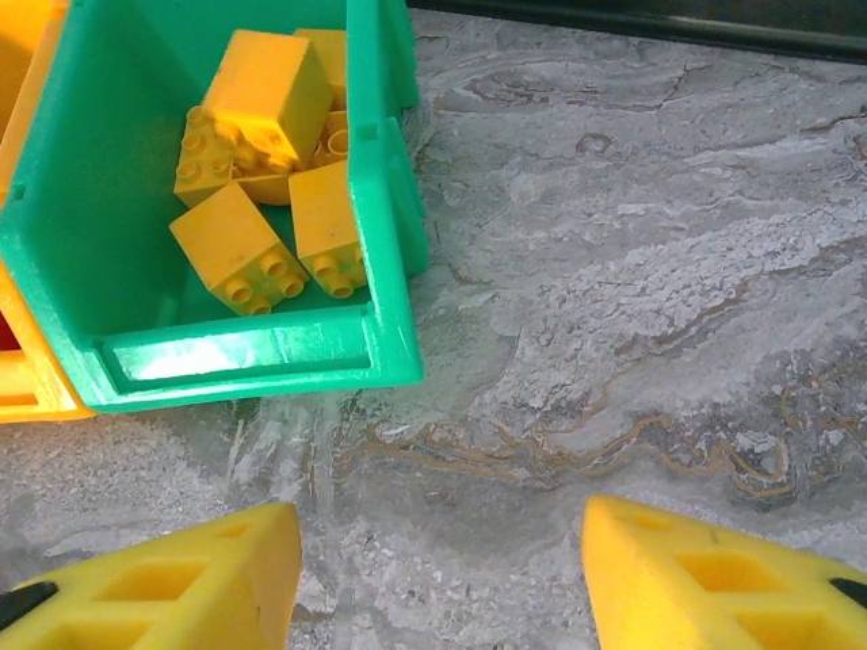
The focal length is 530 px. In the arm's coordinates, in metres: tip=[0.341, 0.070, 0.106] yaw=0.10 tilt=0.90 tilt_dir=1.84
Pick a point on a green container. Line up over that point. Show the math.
Green container: pixel (142, 339)
Going straight down, the gripper lands at: (499, 547)
Offset right in the image: about -0.107 m
Offset up in the image: about 0.064 m
Image right, in the arm's axes = (cos(yaw), sin(yaw)) = (cos(0.10), sin(0.10)) = (0.995, 0.100)
Image up, in the arm's axes = (-sin(yaw), cos(yaw)) = (-0.100, 0.995)
Move = offset right * image right + offset up * image up = -0.107 * (0.995, 0.100) + 0.064 * (-0.100, 0.995) = (-0.113, 0.053) m
New position = tip + move = (0.341, 0.070) + (-0.113, 0.053) = (0.228, 0.123) m
Distance to move = sqrt((-0.113)^2 + 0.053^2) = 0.125 m
Lined up already (within 0.02 m)? 0.125 >= 0.02, so no
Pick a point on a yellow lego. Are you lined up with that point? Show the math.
Yellow lego: pixel (233, 249)
Going straight down, the gripper lands at: (499, 547)
Offset right in the image: about -0.086 m
Offset up in the image: about 0.102 m
Image right, in the arm's axes = (cos(yaw), sin(yaw)) = (cos(0.10), sin(0.10)) = (0.995, 0.100)
Image up, in the arm's axes = (-sin(yaw), cos(yaw)) = (-0.100, 0.995)
Move = offset right * image right + offset up * image up = -0.086 * (0.995, 0.100) + 0.102 * (-0.100, 0.995) = (-0.096, 0.093) m
New position = tip + move = (0.341, 0.070) + (-0.096, 0.093) = (0.245, 0.163) m
Distance to move = sqrt((-0.096)^2 + 0.093^2) = 0.134 m
Lined up (within 0.02 m)? 0.134 >= 0.02, so no
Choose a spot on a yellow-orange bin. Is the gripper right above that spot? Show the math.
Yellow-orange bin: pixel (37, 392)
Going straight down, the gripper lands at: (499, 547)
Offset right in the image: about -0.152 m
Offset up in the image: about 0.051 m
Image right, in the arm's axes = (cos(yaw), sin(yaw)) = (cos(0.10), sin(0.10)) = (0.995, 0.100)
Image up, in the arm's axes = (-sin(yaw), cos(yaw)) = (-0.100, 0.995)
Move = offset right * image right + offset up * image up = -0.152 * (0.995, 0.100) + 0.051 * (-0.100, 0.995) = (-0.156, 0.036) m
New position = tip + move = (0.341, 0.070) + (-0.156, 0.036) = (0.185, 0.106) m
Distance to move = sqrt((-0.156)^2 + 0.036^2) = 0.160 m
Lined up (within 0.02 m)? 0.160 >= 0.02, so no
